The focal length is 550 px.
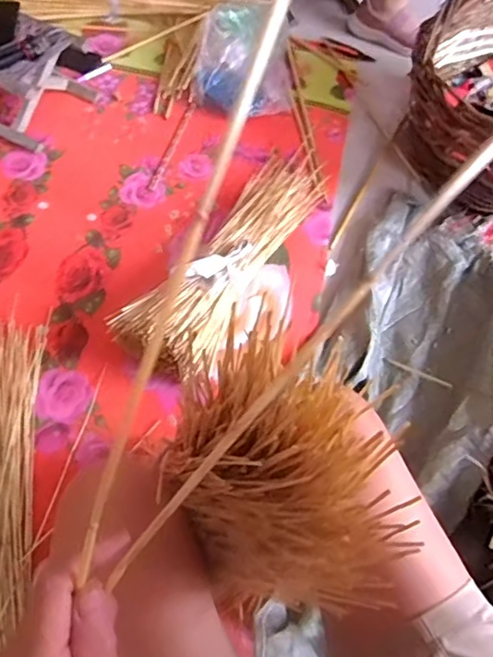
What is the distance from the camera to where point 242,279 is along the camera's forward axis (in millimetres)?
1035

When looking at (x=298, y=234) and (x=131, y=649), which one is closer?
(x=131, y=649)

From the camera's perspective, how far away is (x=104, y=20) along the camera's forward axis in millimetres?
1436

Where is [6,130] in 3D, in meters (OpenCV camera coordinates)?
(-0.543, -0.447, 1.198)

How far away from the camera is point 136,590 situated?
41.0 centimetres

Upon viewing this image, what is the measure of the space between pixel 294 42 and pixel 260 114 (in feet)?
0.992

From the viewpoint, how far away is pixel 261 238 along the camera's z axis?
107.0 cm

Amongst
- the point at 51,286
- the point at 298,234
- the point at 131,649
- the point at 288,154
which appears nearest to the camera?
the point at 131,649

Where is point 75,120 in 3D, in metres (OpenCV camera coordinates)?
(-0.410, -0.494, 1.277)

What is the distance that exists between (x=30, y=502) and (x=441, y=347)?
0.798m

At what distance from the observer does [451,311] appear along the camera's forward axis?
1.148 m

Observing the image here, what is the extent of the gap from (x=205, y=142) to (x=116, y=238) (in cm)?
37.7

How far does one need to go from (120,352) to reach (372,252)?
1.808ft

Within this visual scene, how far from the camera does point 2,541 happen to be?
78.7 centimetres

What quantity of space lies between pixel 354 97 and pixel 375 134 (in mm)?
138

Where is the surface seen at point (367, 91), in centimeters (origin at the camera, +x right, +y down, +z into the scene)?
(30.2, -60.9, 146.9)

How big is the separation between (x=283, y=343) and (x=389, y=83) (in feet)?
2.826

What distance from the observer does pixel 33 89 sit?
116.4 cm

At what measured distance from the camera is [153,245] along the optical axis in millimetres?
1173

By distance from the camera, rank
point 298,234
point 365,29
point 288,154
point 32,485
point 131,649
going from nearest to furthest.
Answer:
1. point 131,649
2. point 32,485
3. point 298,234
4. point 288,154
5. point 365,29

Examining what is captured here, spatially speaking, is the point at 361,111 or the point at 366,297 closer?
the point at 366,297

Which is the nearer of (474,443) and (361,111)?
(474,443)

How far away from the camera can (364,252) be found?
3.847ft
